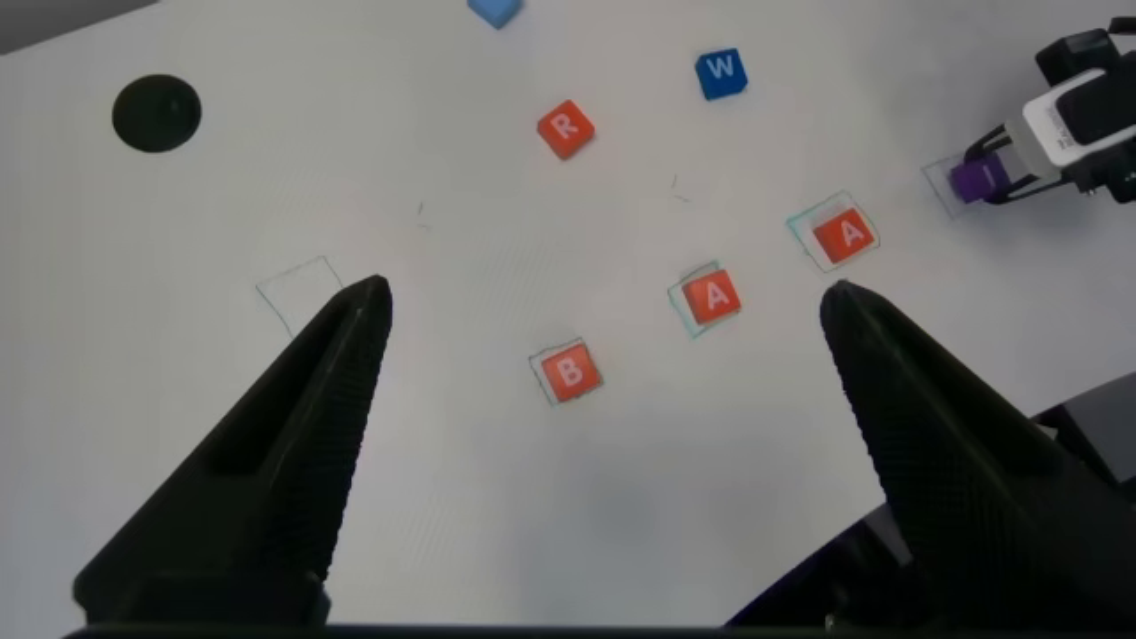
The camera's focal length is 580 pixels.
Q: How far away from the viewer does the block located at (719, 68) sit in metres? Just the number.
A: 0.425
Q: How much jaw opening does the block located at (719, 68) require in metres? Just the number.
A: 0.035
